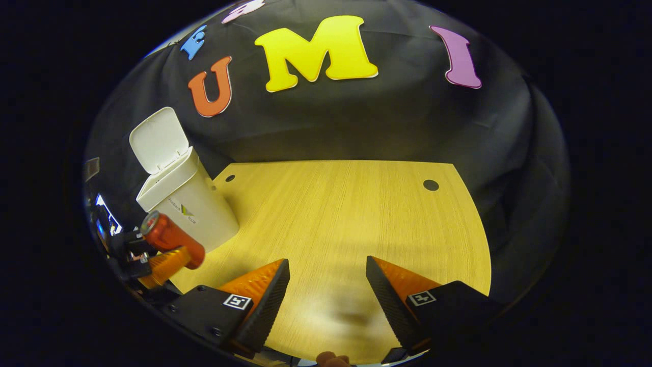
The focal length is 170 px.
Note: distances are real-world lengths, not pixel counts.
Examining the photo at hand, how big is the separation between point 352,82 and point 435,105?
0.869 feet

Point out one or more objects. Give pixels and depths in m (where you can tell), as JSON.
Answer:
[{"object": "lit screen", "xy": [101, 229]}, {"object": "pale wooden counter", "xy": [346, 219], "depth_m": 0.422}, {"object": "black cloth wall", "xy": [357, 122], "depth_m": 0.486}]

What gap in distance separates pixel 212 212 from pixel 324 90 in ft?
1.66

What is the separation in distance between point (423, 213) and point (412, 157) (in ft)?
0.88

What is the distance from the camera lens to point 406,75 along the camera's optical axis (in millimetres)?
314

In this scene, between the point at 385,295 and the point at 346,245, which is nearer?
the point at 385,295

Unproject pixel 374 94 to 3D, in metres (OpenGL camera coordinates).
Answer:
(0.140, 0.310, -0.393)

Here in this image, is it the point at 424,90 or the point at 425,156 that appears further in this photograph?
the point at 425,156

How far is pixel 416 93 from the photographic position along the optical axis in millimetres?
350

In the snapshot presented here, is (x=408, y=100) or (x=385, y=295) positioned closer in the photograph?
(x=385, y=295)

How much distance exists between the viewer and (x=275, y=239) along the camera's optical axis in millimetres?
405

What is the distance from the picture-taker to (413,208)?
0.41m

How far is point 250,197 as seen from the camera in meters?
0.56

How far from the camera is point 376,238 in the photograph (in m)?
0.36

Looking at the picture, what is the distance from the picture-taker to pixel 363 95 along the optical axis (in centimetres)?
40.4

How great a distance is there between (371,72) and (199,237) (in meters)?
0.71

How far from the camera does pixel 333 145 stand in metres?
0.58

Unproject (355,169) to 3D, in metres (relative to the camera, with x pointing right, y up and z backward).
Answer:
(0.104, 0.075, -0.576)
